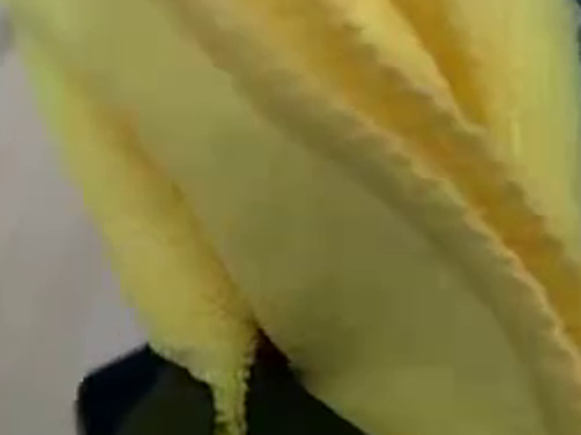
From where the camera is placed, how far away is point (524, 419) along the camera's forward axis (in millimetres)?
89

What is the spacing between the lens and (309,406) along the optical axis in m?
0.09

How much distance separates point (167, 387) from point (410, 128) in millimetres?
42

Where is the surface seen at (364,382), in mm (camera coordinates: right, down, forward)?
(9, 20, 94)

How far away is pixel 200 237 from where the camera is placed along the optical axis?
0.10m

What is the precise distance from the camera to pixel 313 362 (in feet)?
0.31

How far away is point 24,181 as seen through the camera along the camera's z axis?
0.723 ft

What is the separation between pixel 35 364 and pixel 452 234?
5.35 inches

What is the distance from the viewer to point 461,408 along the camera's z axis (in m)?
0.09

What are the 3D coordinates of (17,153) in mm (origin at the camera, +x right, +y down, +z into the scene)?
(-85, -20, 225)

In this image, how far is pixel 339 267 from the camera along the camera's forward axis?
9.2 cm

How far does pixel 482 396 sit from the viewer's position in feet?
0.29

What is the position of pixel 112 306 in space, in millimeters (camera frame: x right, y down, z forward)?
(-53, 26, 216)

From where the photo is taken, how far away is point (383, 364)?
0.09 metres
